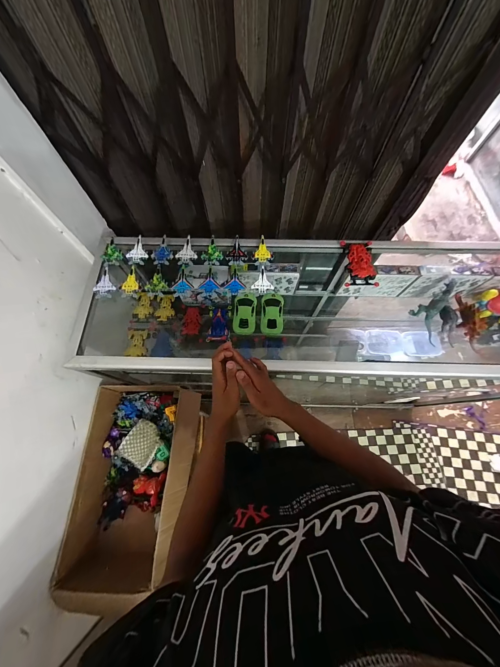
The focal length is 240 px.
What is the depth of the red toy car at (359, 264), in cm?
66.1
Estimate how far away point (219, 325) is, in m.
0.840
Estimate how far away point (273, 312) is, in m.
0.839
